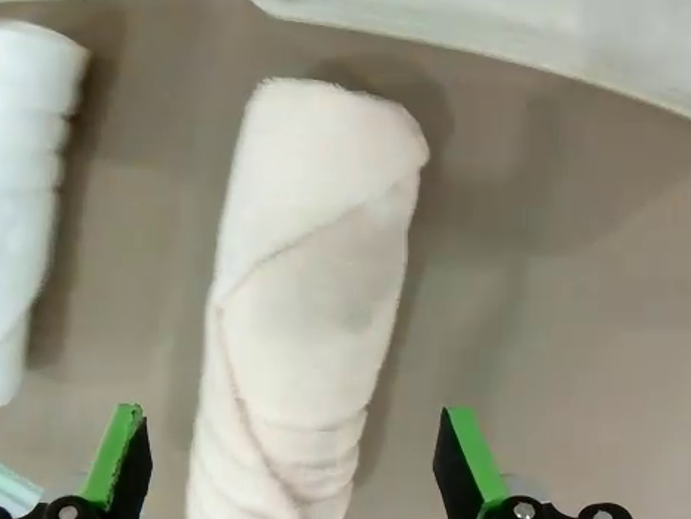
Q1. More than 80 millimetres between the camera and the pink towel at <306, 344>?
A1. yes

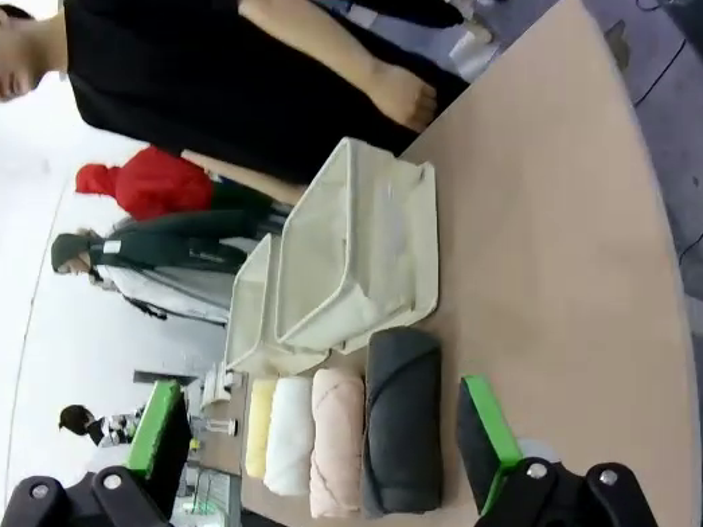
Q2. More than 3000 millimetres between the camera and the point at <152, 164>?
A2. no

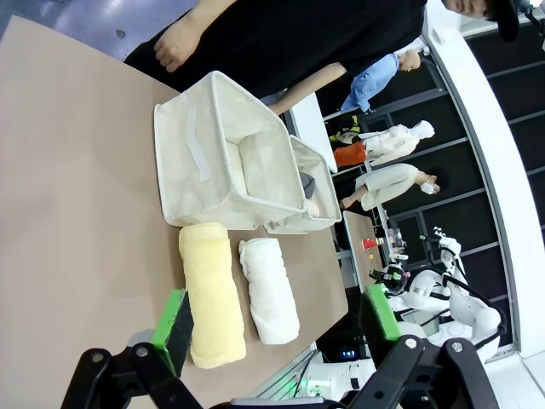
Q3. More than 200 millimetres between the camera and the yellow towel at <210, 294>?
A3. yes

